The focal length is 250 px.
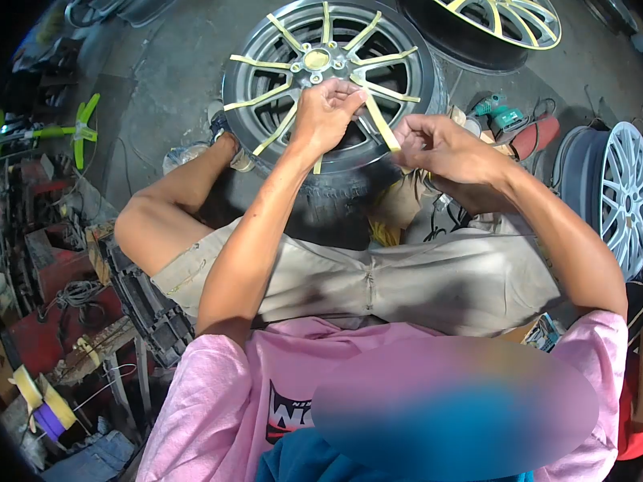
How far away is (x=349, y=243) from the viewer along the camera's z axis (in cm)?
71.8

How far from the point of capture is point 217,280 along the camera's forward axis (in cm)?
26.9

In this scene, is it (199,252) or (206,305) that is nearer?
(206,305)

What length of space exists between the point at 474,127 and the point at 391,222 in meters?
0.363

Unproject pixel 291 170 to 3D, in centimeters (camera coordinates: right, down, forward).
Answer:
(-3.5, -7.9, 27.1)

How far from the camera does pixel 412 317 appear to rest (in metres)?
0.311

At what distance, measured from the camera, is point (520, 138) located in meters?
0.516

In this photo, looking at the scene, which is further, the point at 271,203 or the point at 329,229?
the point at 329,229

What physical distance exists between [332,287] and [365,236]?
14.99 inches

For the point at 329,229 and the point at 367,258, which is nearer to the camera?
the point at 367,258

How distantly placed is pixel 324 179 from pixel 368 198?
0.168 metres

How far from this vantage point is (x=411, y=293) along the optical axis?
30.3 centimetres

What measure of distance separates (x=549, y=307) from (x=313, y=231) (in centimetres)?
61.7

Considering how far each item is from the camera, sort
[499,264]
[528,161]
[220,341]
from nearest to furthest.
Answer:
1. [220,341]
2. [499,264]
3. [528,161]

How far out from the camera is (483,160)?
0.665 ft

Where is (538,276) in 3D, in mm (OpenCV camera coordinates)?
(278, 44, 224)

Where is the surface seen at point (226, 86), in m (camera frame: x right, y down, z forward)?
(-0.215, -0.342, 0.438)

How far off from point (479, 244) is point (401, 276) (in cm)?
11.8

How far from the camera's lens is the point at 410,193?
0.621 m

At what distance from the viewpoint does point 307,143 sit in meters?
0.266

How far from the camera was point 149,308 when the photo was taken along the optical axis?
23.66 inches

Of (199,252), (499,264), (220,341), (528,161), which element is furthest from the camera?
(528,161)

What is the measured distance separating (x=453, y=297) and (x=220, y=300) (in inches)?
11.46
